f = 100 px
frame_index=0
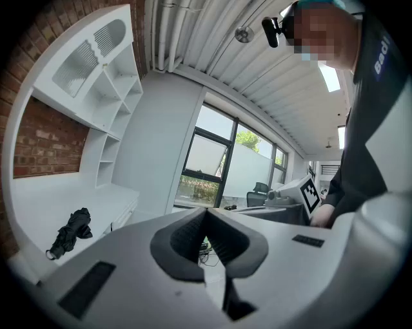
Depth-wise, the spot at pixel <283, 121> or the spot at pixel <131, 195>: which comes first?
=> The spot at pixel <131, 195>, it seems.
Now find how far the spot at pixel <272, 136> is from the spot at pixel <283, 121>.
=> Just about 0.5 meters.
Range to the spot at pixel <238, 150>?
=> Maybe 2.1 meters.
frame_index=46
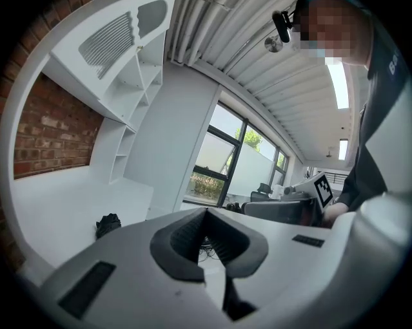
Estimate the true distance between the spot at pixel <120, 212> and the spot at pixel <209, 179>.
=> It's about 1.6 meters.
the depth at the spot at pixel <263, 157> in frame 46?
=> 2.5 meters from the camera.
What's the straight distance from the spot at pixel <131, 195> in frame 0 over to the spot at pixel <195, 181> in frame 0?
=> It's about 1.2 meters.
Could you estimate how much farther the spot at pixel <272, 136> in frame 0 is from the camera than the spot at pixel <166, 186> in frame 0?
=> Estimated 1.1 meters.
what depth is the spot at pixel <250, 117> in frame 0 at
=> I'd say 1.9 meters.
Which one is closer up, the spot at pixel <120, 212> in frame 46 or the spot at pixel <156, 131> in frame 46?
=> It's the spot at pixel <120, 212> in frame 46.
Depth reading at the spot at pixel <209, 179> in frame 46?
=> Around 1.9 meters.
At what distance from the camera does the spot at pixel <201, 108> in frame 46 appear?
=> About 1.4 meters.
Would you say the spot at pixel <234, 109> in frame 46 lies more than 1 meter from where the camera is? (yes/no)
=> yes
